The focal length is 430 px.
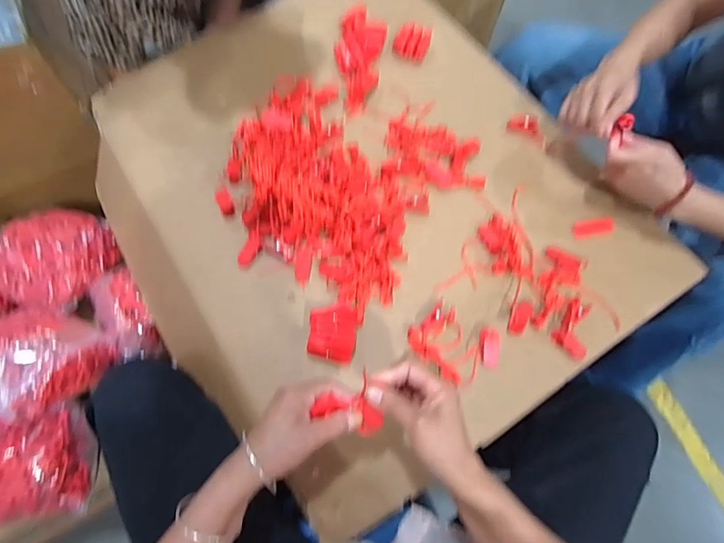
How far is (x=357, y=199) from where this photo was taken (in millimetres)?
627

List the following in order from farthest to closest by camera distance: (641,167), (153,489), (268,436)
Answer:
(641,167) → (153,489) → (268,436)

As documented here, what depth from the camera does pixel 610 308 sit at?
0.612 metres

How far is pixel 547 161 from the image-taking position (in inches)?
27.77

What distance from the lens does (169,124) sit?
70.1cm

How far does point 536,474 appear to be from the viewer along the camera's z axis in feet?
1.932

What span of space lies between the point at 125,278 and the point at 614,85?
0.783m

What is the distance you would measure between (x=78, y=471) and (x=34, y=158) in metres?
0.613

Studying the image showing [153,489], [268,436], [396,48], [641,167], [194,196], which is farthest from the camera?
[396,48]

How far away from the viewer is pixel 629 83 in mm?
588

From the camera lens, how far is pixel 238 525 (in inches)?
15.68

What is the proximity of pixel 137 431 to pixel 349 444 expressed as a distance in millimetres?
267

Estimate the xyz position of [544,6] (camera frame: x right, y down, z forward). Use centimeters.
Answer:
(63.3, -92.1, 151.2)

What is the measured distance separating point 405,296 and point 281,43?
1.721 ft

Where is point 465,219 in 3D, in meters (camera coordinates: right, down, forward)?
(0.154, -0.078, 0.651)

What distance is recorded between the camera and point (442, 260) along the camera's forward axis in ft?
2.058

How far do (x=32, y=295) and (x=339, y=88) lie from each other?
61.2 centimetres

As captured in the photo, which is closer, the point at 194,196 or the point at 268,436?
the point at 268,436

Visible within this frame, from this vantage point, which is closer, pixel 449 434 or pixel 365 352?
pixel 449 434

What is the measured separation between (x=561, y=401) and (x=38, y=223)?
874 millimetres

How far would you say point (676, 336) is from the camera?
0.700 m

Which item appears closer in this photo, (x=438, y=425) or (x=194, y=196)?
(x=438, y=425)

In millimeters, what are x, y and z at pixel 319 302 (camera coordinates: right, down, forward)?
(-61, 44, 606)
